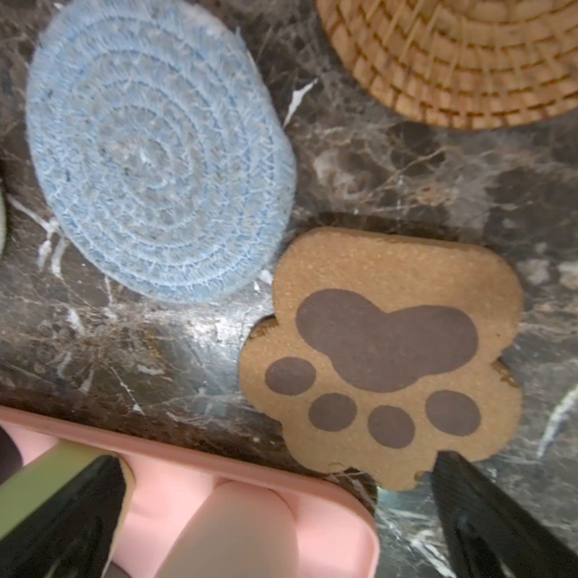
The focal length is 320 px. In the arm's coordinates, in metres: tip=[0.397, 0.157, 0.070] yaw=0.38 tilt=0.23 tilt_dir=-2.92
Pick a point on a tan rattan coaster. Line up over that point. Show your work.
Tan rattan coaster: pixel (463, 63)
Spot straight below the gripper: (306, 358)
Offset right in the picture ≈ 0.039 m
Offset up in the picture ≈ 0.101 m
Picture right, in the arm's axes = (cos(yaw), sin(yaw)) = (cos(0.38), sin(0.38)) = (0.929, 0.371)
Picture up, in the arm's axes = (-sin(yaw), cos(yaw)) = (-0.371, 0.929)
Move = offset right × picture right + offset up × picture up = 0.039 × (0.929, 0.371) + 0.101 × (-0.371, 0.929) = (-0.001, 0.108) m
Target = tip + move = (0.397, 0.157) + (-0.001, 0.108) = (0.396, 0.265) m
Length of the move = √((-0.001)² + 0.108²) = 0.108 m
Lined up before moving (within 0.02 m)? 0.108 ≥ 0.02, so no
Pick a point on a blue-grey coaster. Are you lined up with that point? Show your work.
Blue-grey coaster: pixel (164, 157)
Spot straight below the gripper: (306, 358)
Offset right in the picture ≈ -0.056 m
Offset up in the picture ≈ 0.076 m
Picture right, in the arm's axes = (cos(yaw), sin(yaw)) = (cos(0.38), sin(0.38)) = (0.929, 0.371)
Picture up, in the arm's axes = (-sin(yaw), cos(yaw)) = (-0.371, 0.929)
Move = offset right × picture right + offset up × picture up = -0.056 × (0.929, 0.371) + 0.076 × (-0.371, 0.929) = (-0.080, 0.050) m
Target = tip + move = (0.397, 0.157) + (-0.080, 0.050) = (0.317, 0.207) m
Length of the move = √((-0.080)² + 0.050²) = 0.094 m
Lined up (within 0.02 m)? 0.094 ≥ 0.02, so no
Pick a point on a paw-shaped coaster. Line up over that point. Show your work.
Paw-shaped coaster: pixel (373, 368)
Spot straight below the gripper: (306, 358)
Offset right in the picture ≈ 0.028 m
Offset up in the picture ≈ 0.000 m
Picture right, in the arm's axes = (cos(yaw), sin(yaw)) = (cos(0.38), sin(0.38)) = (0.929, 0.371)
Picture up, in the arm's axes = (-sin(yaw), cos(yaw)) = (-0.371, 0.929)
Move = offset right × picture right + offset up × picture up = 0.028 × (0.929, 0.371) + 0.000 × (-0.371, 0.929) = (0.026, 0.010) m
Target = tip + move = (0.397, 0.157) + (0.026, 0.010) = (0.423, 0.167) m
Length of the move = √(0.026² + 0.010²) = 0.028 m
Lined up before moving (within 0.02 m)? 0.028 ≥ 0.02, so no
